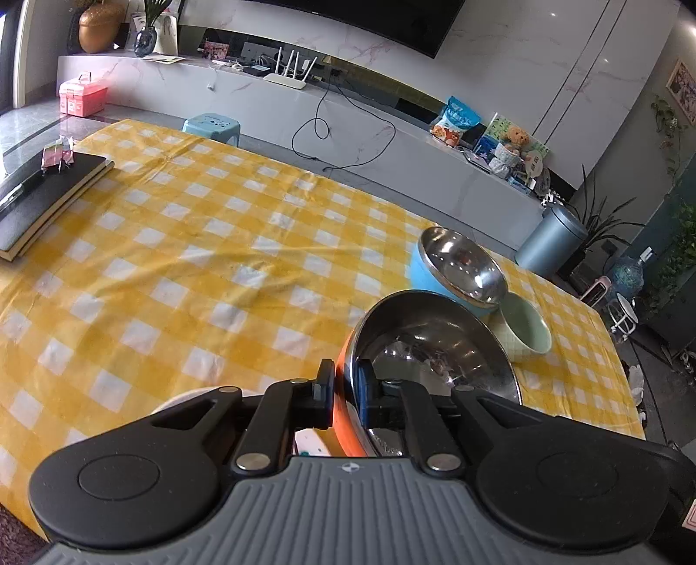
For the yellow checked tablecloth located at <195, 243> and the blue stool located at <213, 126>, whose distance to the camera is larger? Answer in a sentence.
My answer is the blue stool.
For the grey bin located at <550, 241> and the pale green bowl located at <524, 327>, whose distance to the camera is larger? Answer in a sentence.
My answer is the grey bin.
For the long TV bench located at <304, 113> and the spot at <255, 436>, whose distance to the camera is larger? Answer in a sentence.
My answer is the long TV bench located at <304, 113>.
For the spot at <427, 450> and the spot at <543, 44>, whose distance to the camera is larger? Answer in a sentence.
My answer is the spot at <543, 44>.
